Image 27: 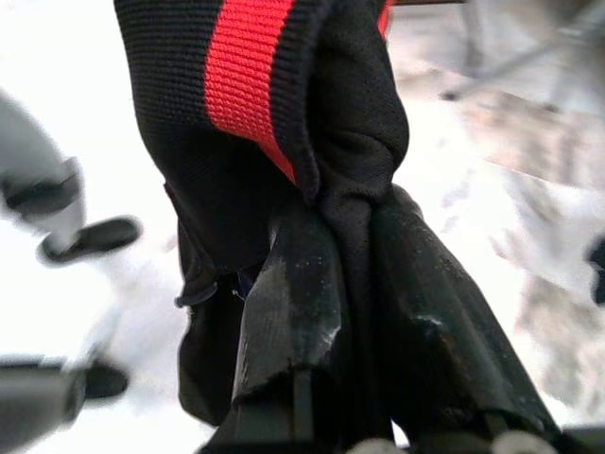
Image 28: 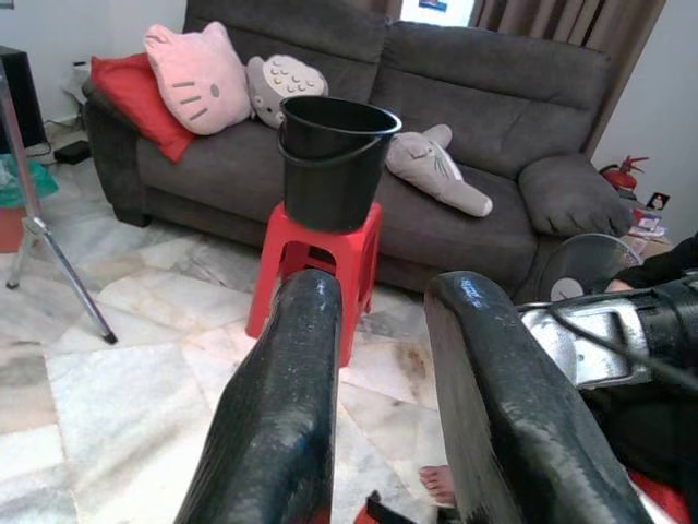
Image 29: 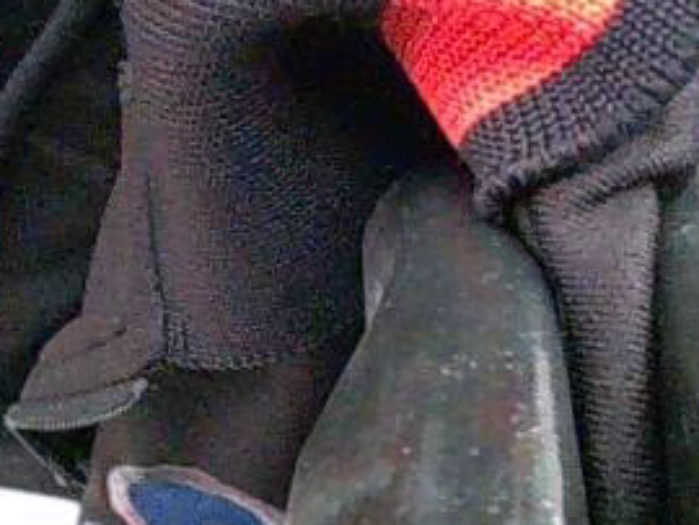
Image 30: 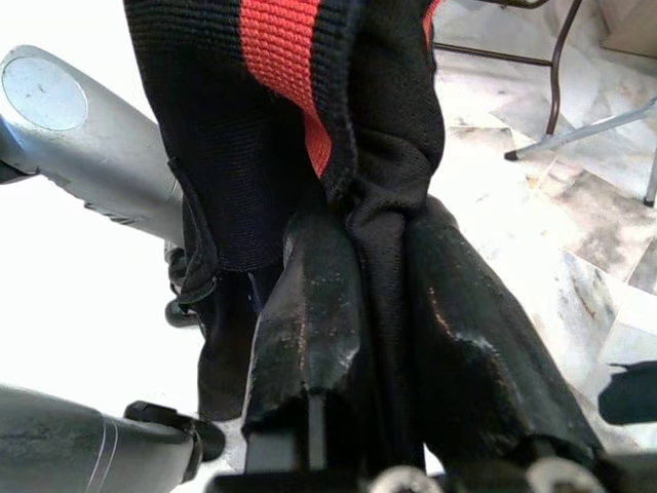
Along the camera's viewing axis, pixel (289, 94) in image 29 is 82 mm out.
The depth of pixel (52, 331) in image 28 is 1193 mm.
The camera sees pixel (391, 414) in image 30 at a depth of 62 mm.
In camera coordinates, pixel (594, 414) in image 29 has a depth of 65 mm.
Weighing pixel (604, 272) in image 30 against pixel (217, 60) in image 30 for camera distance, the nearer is pixel (217, 60) in image 30.
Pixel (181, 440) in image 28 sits 1015 mm from the camera.
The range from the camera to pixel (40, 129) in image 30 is 253 mm.
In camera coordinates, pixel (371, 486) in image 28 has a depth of 1021 mm.
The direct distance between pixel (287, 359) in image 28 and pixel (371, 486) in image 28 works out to 1087 mm.
